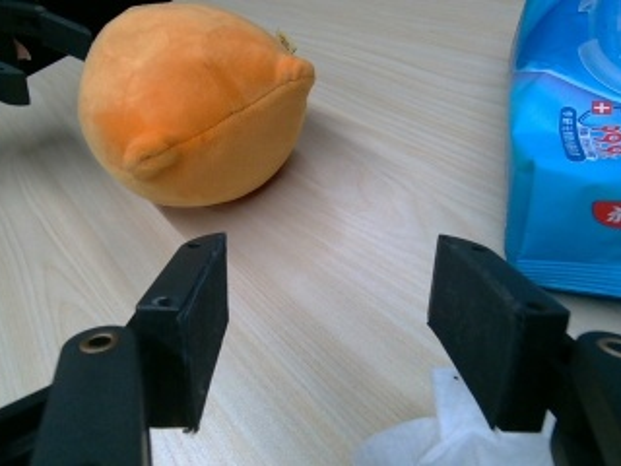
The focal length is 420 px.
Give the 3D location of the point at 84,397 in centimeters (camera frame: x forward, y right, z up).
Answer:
(5.3, -2.9, -2.1)

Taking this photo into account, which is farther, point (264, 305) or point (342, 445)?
point (264, 305)

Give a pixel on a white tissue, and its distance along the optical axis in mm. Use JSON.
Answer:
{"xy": [431, 437], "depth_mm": 144}

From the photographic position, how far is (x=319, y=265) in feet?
0.727

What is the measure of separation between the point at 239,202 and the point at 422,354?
14.5cm

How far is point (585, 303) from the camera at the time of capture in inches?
7.05

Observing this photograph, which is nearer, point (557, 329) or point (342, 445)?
point (557, 329)

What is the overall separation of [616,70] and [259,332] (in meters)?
0.191

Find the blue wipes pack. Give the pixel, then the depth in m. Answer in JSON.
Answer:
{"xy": [616, 146], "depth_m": 0.155}

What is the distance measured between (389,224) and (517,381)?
16.0 cm

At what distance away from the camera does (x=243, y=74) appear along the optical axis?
0.684 ft

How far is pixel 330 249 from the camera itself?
0.226 meters

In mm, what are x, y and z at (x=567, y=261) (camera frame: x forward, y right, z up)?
(163, 97, -11)

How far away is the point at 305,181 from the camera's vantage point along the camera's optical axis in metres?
0.267

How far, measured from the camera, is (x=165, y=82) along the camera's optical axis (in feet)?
0.653

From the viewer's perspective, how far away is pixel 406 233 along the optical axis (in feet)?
0.733

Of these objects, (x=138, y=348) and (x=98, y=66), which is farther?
(x=98, y=66)

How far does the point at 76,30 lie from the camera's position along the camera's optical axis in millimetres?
300

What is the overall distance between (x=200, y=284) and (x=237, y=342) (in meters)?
0.130
